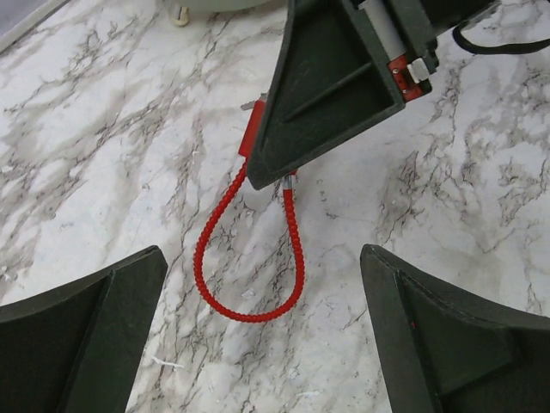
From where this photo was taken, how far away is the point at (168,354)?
25.7 centimetres
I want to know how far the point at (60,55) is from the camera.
40.9 centimetres
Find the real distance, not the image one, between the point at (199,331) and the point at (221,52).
31.2 centimetres
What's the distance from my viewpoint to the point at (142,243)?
29.8 centimetres
